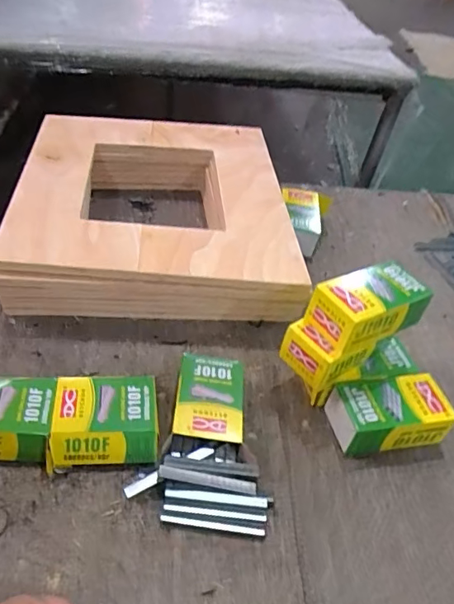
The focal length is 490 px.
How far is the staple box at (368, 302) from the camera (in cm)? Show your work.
Endpoints: (314, 324), (426, 286)
Real size ≈ 13.2 cm
Size in the image = √((426 − 314)² + (324 − 286)²) = 118 px
Depth = focal length × real size / size in the image = 490 × 13.2 / 118 = 54.8 cm
